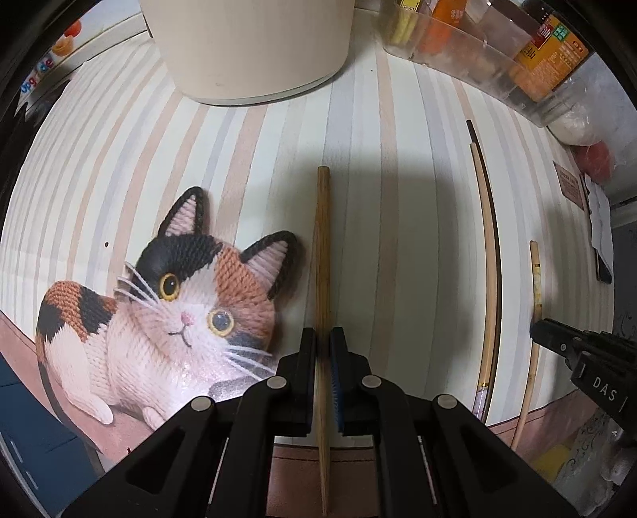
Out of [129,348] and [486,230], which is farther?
[486,230]

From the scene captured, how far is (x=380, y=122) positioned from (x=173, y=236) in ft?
0.535

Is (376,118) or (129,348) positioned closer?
(129,348)

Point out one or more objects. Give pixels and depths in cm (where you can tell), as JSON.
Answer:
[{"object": "cream cylindrical container", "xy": [247, 44]}, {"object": "plain brown wooden chopstick", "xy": [323, 247], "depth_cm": 13.6}]

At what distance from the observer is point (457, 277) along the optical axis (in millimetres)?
143

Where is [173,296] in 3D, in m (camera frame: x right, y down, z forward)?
(-0.089, 0.016, 0.128)

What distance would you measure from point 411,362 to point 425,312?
3.2 cm

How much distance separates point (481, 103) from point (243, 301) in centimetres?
29.2

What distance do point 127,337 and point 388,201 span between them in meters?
0.195

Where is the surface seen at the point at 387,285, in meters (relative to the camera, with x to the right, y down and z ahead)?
(0.039, 0.009, 0.138)

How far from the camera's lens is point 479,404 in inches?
5.30

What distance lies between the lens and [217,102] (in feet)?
0.466

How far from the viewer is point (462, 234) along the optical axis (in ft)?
0.481

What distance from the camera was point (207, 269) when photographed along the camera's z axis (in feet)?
0.430

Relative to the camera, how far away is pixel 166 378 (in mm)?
121

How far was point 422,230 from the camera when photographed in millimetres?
144

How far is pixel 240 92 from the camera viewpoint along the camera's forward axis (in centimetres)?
13.3
